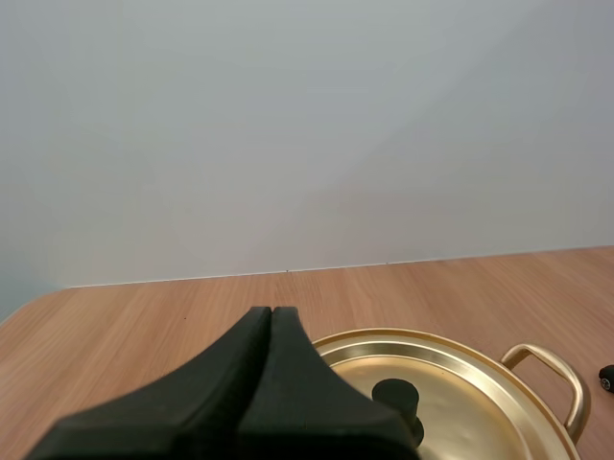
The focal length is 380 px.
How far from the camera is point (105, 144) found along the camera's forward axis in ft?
1.403

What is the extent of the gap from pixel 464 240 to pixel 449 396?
13.00 inches

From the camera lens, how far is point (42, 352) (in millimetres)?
372

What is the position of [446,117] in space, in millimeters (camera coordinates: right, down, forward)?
(158, -134, 443)

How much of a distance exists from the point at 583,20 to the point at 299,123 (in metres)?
0.334

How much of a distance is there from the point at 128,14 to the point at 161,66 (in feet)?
0.176

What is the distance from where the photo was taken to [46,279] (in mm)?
496

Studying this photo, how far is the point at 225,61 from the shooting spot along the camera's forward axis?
0.397 metres

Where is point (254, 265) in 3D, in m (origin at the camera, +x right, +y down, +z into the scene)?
(-0.080, 0.050, 0.507)

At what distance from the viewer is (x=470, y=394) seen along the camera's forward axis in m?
0.214

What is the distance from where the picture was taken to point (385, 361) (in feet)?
0.800

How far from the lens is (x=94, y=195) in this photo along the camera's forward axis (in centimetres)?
45.2

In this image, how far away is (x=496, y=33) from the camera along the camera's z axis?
408 millimetres

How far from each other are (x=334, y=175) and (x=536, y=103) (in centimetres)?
25.8

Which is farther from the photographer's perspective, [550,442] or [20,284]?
[20,284]

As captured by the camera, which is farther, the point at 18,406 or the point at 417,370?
the point at 18,406

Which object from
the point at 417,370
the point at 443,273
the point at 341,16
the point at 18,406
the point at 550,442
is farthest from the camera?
the point at 443,273

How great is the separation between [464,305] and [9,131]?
0.538 metres

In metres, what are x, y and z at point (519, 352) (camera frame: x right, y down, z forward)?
(0.124, 0.075, 0.224)

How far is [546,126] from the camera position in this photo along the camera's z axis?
45.6cm

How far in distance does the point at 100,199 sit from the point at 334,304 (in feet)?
1.022

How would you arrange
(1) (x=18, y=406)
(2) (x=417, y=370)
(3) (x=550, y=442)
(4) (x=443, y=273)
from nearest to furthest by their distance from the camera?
(3) (x=550, y=442)
(2) (x=417, y=370)
(1) (x=18, y=406)
(4) (x=443, y=273)

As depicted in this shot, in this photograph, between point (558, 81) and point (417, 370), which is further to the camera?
point (558, 81)
